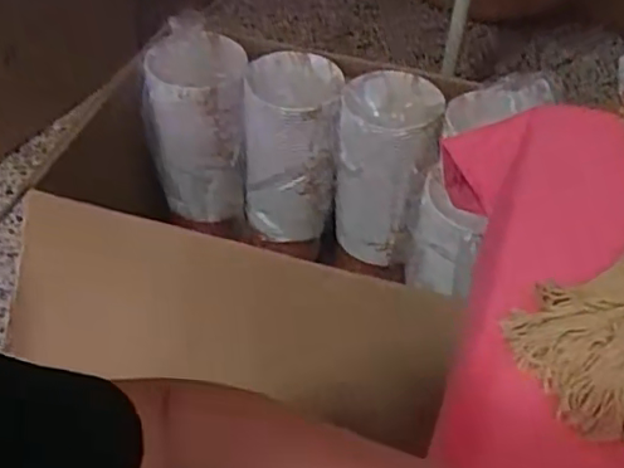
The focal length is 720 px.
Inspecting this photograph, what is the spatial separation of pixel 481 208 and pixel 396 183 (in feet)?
1.551

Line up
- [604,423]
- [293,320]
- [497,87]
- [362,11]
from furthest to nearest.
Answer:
[362,11], [497,87], [293,320], [604,423]

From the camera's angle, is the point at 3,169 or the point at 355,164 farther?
the point at 3,169

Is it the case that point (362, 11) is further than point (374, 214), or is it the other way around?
point (362, 11)

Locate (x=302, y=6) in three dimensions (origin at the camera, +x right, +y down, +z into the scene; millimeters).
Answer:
(-29, -707, 2245)

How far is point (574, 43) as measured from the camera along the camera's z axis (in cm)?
235.5

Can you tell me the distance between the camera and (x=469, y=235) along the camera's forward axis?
0.937m

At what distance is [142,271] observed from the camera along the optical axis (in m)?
0.989

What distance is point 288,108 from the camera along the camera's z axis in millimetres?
1152

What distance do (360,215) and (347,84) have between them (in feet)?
0.782

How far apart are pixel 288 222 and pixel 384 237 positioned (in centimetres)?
17.9

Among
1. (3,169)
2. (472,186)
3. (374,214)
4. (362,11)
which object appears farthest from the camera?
(362,11)

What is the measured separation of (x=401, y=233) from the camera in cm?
128.1

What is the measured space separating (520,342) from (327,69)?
887 mm

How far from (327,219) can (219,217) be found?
0.679 ft

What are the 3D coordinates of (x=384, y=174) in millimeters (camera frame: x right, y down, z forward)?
(121, -100, 1201)

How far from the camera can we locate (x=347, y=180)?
1234 millimetres

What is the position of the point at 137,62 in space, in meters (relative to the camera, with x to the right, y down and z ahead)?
(-0.295, -0.291, 1.233)

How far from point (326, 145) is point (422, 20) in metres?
1.206

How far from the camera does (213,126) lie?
122.2cm

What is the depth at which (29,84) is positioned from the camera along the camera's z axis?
162.3 centimetres

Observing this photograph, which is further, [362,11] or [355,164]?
[362,11]

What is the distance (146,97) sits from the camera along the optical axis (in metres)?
1.202
